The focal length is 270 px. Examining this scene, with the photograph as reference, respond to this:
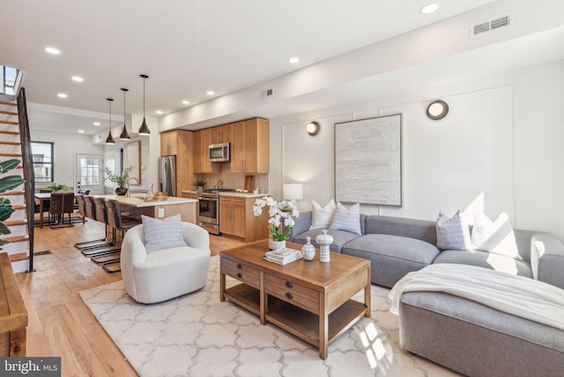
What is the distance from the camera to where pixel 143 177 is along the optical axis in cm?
731

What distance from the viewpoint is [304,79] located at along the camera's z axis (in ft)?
12.4

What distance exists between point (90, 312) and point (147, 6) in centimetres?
286

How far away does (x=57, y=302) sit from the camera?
8.91ft

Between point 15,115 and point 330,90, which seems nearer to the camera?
point 330,90

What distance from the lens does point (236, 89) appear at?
4754 millimetres

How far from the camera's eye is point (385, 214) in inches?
155

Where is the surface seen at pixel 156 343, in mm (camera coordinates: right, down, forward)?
(-953, 1171, 2059)

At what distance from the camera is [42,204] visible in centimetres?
653

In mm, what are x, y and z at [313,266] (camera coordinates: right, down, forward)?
(264, 655, 2289)

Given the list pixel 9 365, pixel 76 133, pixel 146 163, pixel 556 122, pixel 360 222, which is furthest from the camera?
pixel 76 133

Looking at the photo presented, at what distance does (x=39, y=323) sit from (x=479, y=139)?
4.82 metres

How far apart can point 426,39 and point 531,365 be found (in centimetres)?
276

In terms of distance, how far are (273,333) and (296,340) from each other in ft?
0.66

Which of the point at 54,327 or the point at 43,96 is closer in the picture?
the point at 54,327

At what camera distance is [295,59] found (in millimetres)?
3527

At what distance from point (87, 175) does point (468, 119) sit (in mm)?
11804

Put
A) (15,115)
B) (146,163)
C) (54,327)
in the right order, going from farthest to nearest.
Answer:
1. (146,163)
2. (15,115)
3. (54,327)

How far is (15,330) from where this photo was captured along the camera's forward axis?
107 cm

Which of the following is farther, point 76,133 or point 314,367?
point 76,133

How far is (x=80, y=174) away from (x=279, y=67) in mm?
9704

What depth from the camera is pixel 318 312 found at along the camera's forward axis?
1896 mm

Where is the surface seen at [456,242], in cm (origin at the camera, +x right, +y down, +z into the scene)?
(190, 58, 294)
